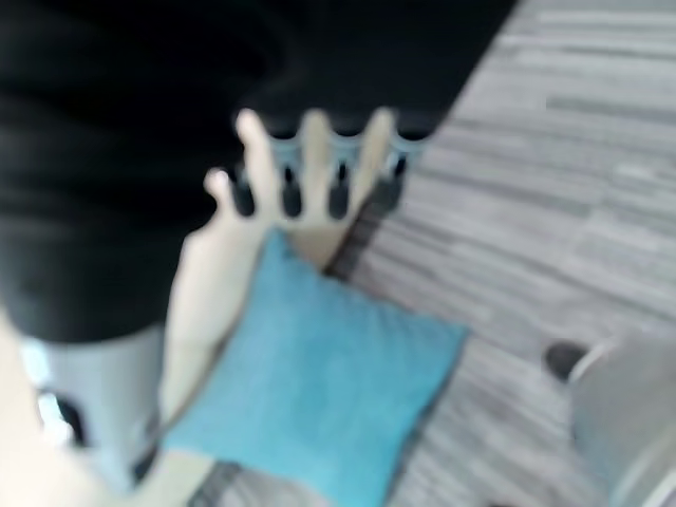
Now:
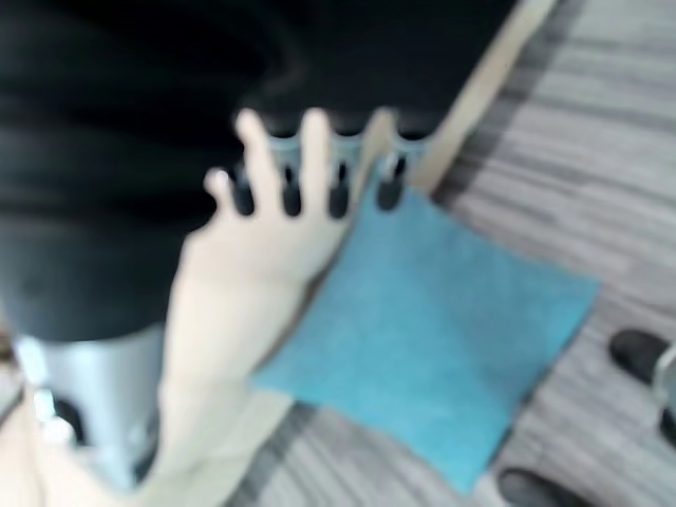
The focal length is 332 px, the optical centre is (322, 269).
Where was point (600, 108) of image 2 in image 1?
[468, 178]
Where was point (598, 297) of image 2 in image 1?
[468, 342]
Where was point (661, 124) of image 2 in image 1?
[513, 192]
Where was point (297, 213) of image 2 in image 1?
on the gripper
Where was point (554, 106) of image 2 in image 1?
[434, 176]
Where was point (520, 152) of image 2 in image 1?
[409, 215]
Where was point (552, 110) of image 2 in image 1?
[433, 179]
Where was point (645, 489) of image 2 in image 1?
out of view
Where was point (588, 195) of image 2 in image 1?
[459, 253]
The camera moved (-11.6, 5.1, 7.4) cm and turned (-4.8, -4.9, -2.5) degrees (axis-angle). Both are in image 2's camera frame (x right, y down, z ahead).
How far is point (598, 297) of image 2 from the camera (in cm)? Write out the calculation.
Same point in image 1: (468, 342)
Lens distortion: small
With the camera's turn undone = (468, 342) rotated by (4.8, 4.9, 2.5) degrees = (498, 323)
Shift in x = 498 - 598 = -100 px
Pixels from centre = 498 - 322 = 176 px
Depth = (focal length * move right - pixels from centre * move ahead) / shift = (332 * (-11.6) - 176 * 7.4) / (-100) = (-3851.2 - 1302.4) / (-100) = -5153.6 / (-100) = 51.5 cm
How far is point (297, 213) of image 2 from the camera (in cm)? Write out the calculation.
Same point in image 1: it moves with the camera, so can't triangulate
Depth: about 14.9 cm
